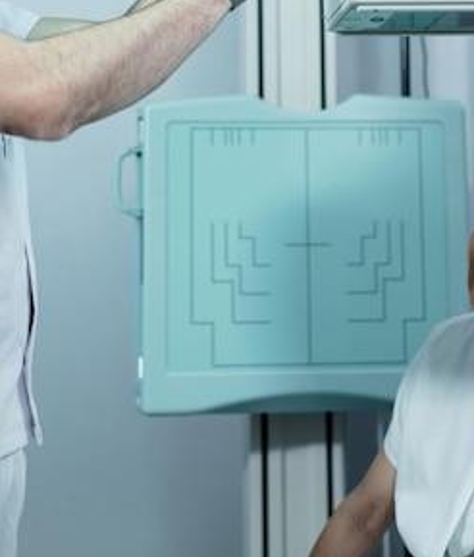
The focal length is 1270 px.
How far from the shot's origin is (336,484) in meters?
2.11

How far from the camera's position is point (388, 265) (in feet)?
6.80

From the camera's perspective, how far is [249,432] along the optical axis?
2.12 m

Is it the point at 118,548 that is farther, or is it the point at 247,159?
the point at 118,548

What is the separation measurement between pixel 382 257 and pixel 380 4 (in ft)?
3.14

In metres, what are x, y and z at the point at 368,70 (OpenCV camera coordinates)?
(0.26, -0.41, 2.50)

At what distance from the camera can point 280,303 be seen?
2044 mm

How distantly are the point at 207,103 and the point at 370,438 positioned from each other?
2.66ft

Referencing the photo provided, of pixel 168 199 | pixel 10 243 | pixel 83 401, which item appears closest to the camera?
pixel 10 243

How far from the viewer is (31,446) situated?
8.03ft

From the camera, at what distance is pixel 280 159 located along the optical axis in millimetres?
2029

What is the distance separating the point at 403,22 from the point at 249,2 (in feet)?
3.01

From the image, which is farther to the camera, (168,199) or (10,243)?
(168,199)

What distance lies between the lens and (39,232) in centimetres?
247

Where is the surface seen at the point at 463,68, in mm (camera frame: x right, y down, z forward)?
(451, -417, 2496)

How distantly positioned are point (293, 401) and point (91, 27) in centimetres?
89

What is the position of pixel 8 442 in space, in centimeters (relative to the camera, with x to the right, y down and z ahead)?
(-26, 19, 149)

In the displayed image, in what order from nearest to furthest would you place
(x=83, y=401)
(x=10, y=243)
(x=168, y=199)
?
(x=10, y=243)
(x=168, y=199)
(x=83, y=401)

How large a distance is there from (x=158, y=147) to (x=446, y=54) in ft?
2.50

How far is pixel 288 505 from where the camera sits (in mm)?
2083

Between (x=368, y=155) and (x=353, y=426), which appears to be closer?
(x=368, y=155)

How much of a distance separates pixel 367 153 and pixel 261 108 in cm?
19

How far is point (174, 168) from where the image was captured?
6.59ft
